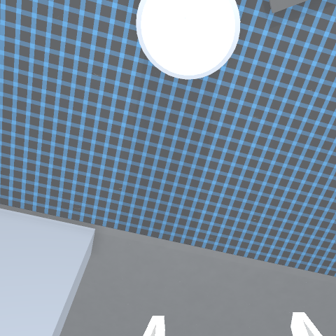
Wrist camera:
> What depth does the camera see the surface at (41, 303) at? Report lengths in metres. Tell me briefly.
1.20 m.
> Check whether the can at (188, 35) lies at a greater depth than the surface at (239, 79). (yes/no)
no
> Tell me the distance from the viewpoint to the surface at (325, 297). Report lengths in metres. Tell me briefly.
It's about 1.67 m away.
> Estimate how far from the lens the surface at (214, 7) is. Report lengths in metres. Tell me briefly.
The surface at (214, 7) sits about 0.25 m away.
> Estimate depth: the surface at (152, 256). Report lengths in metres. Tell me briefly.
I'd say 1.62 m.
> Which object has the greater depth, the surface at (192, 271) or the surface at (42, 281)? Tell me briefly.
The more distant is the surface at (192, 271).
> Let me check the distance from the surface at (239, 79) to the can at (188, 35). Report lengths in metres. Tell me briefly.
The distance is about 0.13 m.
